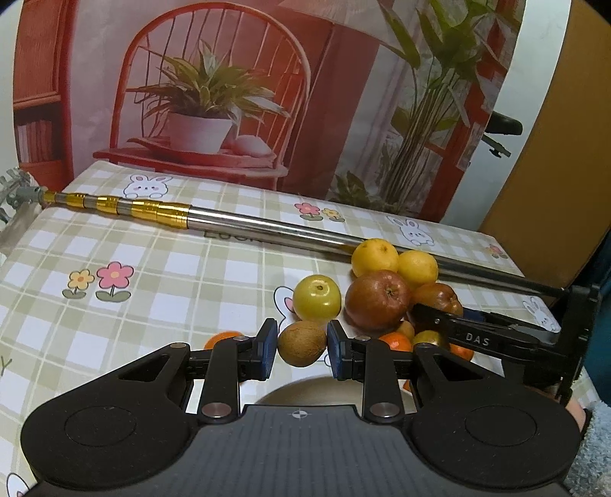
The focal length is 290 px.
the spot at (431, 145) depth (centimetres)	64.3
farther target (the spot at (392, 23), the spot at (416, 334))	spot at (392, 23)
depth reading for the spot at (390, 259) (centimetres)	30.1
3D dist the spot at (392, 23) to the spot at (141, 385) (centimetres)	69.0
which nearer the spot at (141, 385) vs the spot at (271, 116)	spot at (141, 385)
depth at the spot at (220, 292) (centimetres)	27.1
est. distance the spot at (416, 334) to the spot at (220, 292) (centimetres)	20.1
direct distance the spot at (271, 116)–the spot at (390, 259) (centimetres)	42.7
